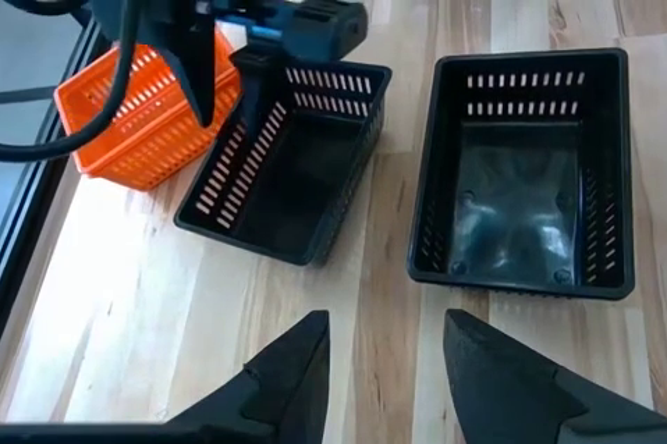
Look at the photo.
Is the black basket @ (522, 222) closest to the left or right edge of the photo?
Right
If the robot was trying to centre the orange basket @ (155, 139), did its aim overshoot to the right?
Yes
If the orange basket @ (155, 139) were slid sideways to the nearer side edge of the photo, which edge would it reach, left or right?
Left
